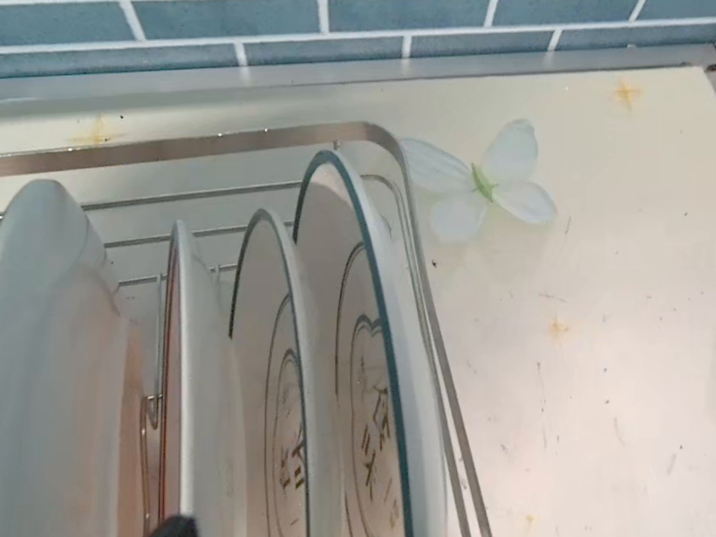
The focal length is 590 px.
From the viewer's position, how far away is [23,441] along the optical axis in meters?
0.148

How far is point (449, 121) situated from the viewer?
0.416 metres

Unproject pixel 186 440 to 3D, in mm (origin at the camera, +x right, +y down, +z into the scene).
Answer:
(-38, 37, 150)

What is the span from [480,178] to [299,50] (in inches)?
6.66

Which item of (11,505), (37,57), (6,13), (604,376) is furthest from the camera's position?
(37,57)

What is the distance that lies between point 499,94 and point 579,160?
7.7cm

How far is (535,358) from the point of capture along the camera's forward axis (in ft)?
1.142

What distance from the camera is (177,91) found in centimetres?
42.3

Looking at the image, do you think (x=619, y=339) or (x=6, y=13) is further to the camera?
(x=6, y=13)

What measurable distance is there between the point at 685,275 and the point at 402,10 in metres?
0.266

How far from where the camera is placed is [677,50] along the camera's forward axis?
46.6 centimetres

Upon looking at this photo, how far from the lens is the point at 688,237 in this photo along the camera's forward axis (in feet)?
1.234

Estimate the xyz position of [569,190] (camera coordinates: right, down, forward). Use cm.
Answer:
(15.0, -5.1, 39.1)

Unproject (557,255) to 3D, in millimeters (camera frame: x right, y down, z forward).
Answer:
(133, -7, 373)

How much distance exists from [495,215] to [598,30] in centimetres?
19.7

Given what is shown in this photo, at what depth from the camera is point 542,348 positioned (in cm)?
34.9

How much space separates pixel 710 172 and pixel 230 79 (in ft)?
1.192

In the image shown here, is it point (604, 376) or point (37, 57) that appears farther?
point (37, 57)

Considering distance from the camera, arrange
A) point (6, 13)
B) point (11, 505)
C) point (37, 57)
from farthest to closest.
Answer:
point (37, 57) → point (6, 13) → point (11, 505)

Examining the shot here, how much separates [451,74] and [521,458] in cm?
27.2

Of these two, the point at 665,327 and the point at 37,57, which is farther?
the point at 37,57

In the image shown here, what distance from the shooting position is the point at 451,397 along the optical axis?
1.115 feet

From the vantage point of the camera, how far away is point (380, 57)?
1.505 feet
